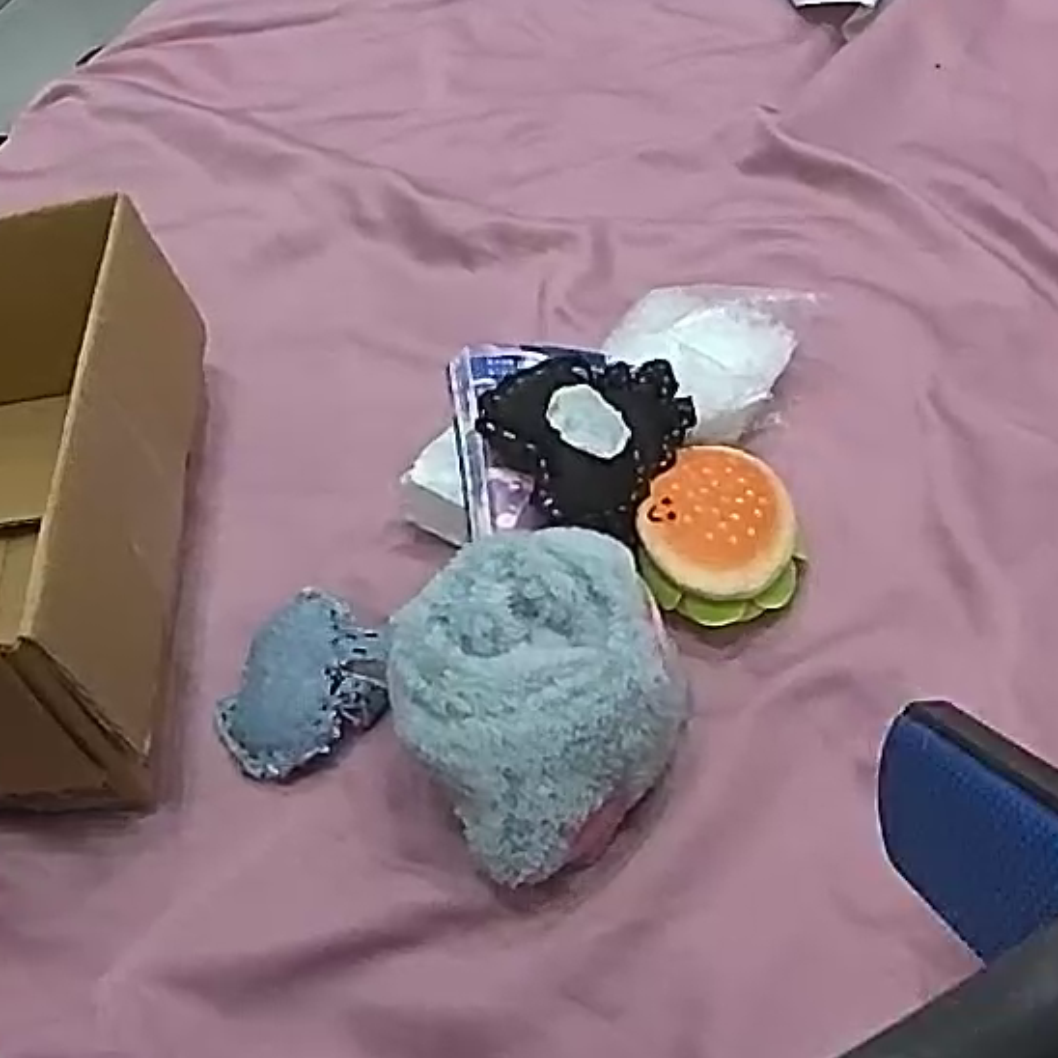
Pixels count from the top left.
**I'm wondering whether the fluffy grey-blue plush @ x=539, y=696 is less wide than 2 in. True or false?**
False

**Distance, the black stitched toy @ x=582, y=487 to the fluffy grey-blue plush @ x=539, y=696, in inches? Leave out the unit.**
3.2

